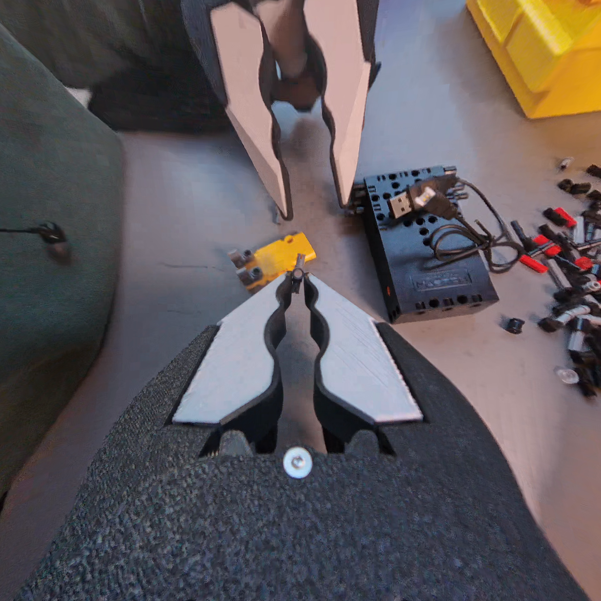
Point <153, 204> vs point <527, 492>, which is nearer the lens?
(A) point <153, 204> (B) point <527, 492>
(B)

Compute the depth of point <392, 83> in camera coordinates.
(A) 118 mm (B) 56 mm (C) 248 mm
(C)

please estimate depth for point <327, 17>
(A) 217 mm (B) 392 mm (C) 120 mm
(C)

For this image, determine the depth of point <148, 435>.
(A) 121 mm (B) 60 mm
(B)

